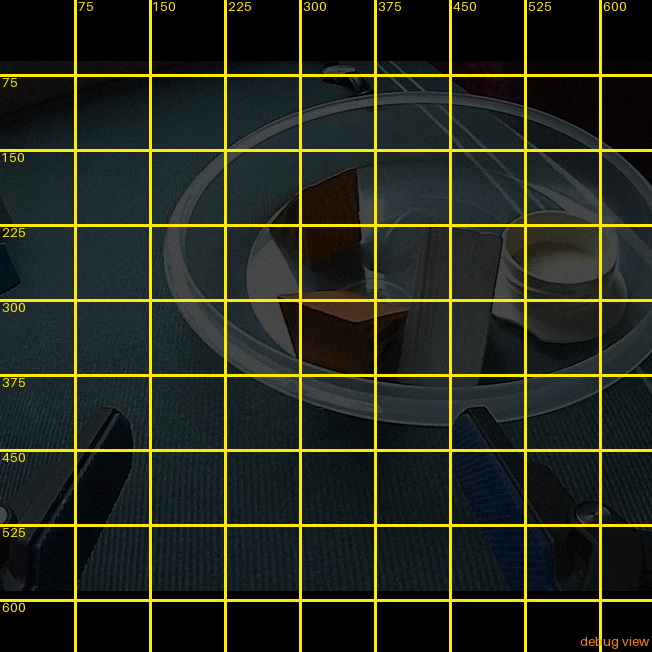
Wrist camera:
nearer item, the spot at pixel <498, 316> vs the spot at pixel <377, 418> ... the spot at pixel <377, 418>
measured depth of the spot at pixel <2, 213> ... 28.2 centimetres
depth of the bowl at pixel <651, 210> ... 18.8 centimetres
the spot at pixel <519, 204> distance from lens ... 25.1 centimetres
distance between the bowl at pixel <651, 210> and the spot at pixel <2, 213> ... 38.0 centimetres
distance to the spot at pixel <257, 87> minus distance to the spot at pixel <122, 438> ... 30.7 centimetres
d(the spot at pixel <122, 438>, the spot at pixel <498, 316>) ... 14.8 centimetres
